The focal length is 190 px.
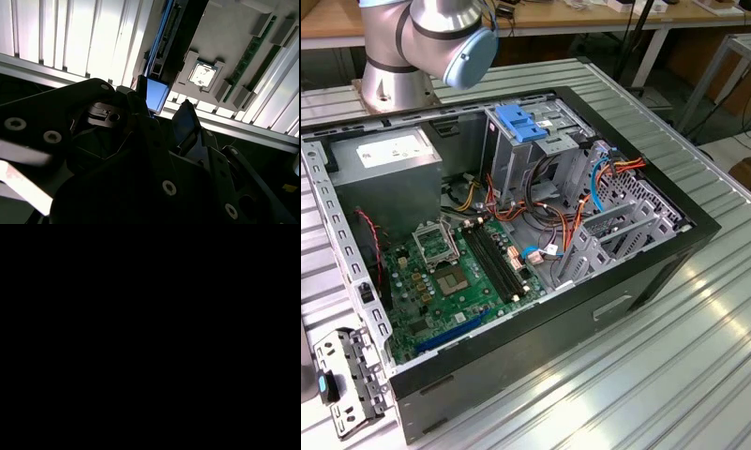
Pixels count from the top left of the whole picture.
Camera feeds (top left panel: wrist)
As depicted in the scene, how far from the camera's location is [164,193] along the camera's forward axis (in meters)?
0.061

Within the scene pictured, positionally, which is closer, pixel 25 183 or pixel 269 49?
pixel 25 183

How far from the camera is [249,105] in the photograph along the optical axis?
30.6 cm

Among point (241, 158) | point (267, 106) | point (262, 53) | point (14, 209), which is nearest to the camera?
point (241, 158)

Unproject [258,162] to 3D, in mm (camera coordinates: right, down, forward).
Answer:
(891, 420, 1486)

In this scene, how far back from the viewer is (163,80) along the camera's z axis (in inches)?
6.17

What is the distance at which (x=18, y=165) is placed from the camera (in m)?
0.064

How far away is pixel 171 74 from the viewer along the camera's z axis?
15.4 cm

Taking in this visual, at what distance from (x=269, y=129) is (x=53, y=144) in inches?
16.11

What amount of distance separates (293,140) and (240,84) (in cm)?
18.9

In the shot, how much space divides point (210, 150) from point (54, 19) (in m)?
0.296

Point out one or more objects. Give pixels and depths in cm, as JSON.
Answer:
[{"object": "disk", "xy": [156, 93], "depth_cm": 15.9}]

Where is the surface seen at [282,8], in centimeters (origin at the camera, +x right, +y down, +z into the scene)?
(18.3, -14.1, 25.1)

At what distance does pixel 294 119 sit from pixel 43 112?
1.392 feet

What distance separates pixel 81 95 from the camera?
92 millimetres

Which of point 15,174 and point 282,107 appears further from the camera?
point 282,107

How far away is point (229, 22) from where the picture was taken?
0.864ft

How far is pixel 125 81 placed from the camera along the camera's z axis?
1.058 feet
